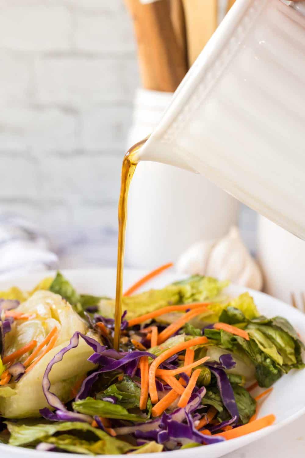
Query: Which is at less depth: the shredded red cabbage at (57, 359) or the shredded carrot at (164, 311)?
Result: shredded red cabbage
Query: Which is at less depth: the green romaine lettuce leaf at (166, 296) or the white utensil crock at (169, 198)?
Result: green romaine lettuce leaf
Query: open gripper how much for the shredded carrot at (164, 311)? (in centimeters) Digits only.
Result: 0.4
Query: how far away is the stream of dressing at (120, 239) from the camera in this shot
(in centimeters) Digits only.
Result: 50.7
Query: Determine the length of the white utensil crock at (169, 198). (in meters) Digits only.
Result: 0.142
